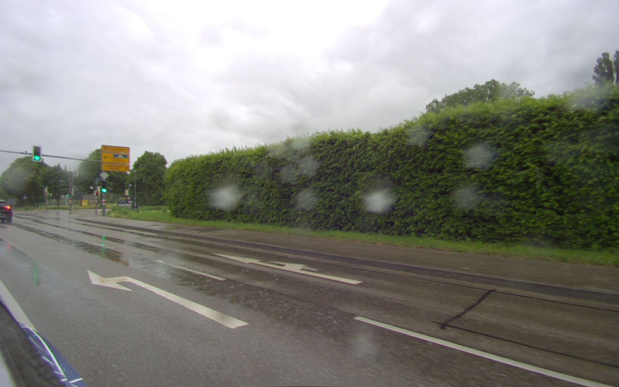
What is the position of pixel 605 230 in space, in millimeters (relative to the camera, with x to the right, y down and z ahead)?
(6914, 847, 7382)

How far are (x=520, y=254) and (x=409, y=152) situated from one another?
4151 millimetres

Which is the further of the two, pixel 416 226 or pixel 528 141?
pixel 416 226

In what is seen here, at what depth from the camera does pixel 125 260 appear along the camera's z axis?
105 ft

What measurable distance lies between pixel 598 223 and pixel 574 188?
0.89 m

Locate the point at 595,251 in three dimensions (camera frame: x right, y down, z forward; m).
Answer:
(6.89, 1.35, 7.62)

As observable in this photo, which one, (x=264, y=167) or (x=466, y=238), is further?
(x=264, y=167)

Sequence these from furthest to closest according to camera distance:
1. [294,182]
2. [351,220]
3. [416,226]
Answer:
[294,182], [351,220], [416,226]

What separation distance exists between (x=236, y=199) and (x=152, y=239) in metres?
4.64

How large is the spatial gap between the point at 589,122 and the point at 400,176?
4757 millimetres

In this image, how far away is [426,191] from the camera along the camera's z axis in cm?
1011

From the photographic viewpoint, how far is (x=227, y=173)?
16862 millimetres

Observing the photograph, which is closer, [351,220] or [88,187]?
[351,220]

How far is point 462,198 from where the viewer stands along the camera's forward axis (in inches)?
373

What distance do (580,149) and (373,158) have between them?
5518 mm

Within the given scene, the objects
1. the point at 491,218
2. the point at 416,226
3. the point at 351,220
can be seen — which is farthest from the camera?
the point at 351,220

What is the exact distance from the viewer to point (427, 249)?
28.5 feet

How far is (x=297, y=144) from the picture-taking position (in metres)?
13.7

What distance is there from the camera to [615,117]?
7.20 meters

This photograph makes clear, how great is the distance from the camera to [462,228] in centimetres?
951

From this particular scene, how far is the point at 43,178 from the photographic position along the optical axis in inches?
2588

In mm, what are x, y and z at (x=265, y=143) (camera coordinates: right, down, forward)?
(-1964, -2376, 16031)

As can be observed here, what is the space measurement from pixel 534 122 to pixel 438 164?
2560mm
